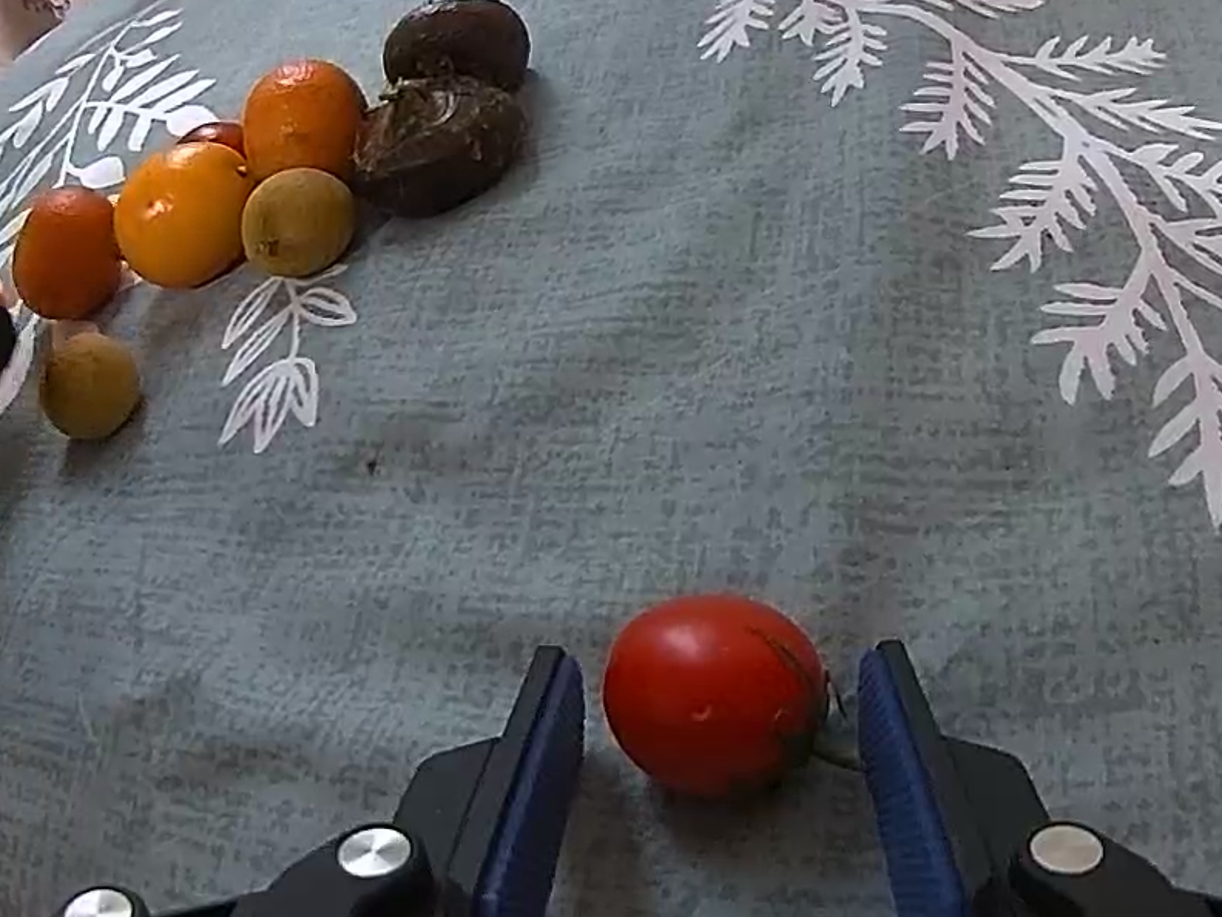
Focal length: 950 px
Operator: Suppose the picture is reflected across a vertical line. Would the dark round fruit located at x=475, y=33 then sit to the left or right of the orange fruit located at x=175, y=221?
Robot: left
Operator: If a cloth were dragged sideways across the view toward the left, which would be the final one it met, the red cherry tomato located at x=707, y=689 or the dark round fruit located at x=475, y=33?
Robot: the dark round fruit
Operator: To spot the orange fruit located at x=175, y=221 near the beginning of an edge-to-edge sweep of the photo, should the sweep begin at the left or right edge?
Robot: left
